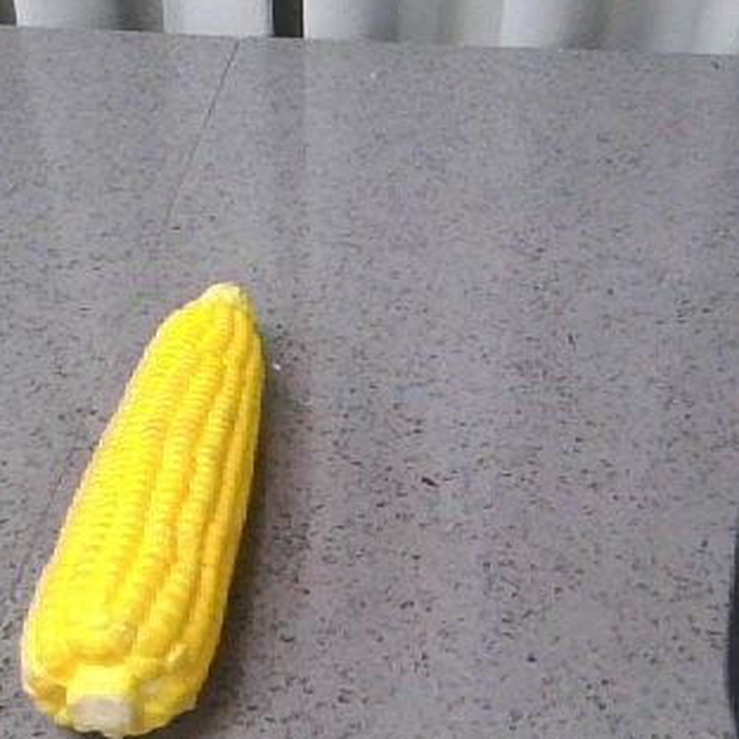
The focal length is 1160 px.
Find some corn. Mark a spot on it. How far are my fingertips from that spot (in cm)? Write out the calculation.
Where the fingertips would meet: pixel (372, 629), depth ≈ 11.7 cm
Corn: pixel (126, 614), depth ≈ 28.9 cm
Ahead = object depth - fingertip depth = 28.9 - 11.7 = 17.2 cm
Right of the fingertips ≈ -5.6 cm
Down from the fingertips ≈ 4.4 cm
Total distance = √(ahead² + right² + down²) = √(17.2² + (-5.6)² + 4.4²) = 18.6 cm
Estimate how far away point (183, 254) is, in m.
0.503
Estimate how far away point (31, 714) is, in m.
0.320
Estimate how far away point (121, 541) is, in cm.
30.5
